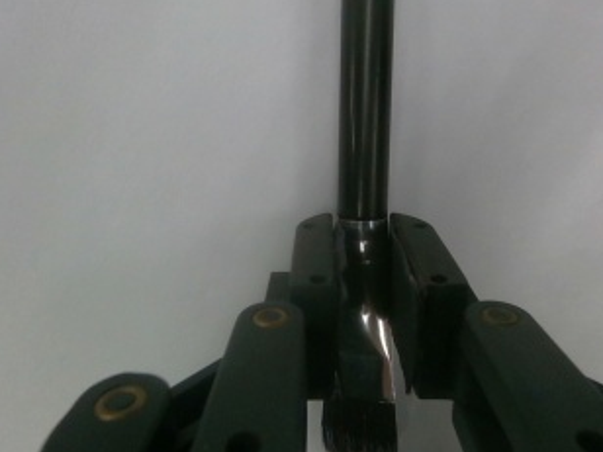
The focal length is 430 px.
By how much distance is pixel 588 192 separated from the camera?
4.45 inches

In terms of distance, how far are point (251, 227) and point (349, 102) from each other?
0.148 feet

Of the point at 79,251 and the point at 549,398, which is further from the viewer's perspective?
the point at 79,251

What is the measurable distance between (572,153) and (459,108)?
34 millimetres

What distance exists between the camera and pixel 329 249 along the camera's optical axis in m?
0.082

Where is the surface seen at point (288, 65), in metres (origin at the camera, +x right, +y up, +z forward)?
(-0.003, 0.041, 0.108)

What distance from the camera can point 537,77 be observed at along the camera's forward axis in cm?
10.9

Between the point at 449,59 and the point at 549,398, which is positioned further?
the point at 449,59

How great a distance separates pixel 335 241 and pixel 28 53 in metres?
0.089

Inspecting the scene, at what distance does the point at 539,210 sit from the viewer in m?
0.113

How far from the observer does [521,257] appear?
0.115 m

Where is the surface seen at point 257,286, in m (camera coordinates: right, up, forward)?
(-0.012, -0.016, 0.114)

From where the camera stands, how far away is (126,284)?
0.373 feet

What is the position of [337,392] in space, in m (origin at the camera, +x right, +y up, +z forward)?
(0.007, -0.033, 0.084)

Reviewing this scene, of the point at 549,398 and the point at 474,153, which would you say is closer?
the point at 549,398

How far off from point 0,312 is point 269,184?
0.077m

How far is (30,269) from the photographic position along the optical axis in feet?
0.370

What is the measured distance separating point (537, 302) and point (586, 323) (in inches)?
0.64

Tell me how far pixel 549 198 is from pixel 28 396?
0.150 m

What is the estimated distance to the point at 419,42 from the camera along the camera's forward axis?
10.8cm

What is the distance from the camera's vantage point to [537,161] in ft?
0.367
